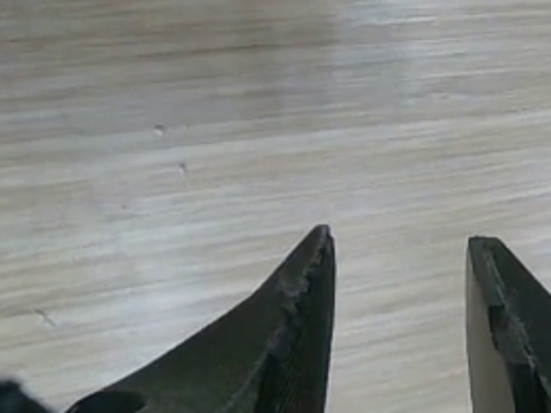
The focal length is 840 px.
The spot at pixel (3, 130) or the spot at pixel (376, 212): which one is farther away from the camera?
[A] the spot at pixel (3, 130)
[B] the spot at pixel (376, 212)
B

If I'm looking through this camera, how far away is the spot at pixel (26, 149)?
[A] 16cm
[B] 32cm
A

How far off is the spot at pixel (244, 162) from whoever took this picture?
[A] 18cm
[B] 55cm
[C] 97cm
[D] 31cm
A

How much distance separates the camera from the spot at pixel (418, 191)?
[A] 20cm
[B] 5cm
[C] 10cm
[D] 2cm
A

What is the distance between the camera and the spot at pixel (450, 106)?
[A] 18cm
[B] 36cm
A

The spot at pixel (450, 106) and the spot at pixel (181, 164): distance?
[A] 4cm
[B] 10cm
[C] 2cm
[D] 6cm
D

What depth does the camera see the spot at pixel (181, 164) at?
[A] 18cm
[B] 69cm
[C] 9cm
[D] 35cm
A

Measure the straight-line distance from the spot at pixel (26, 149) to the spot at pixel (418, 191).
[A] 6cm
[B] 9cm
B

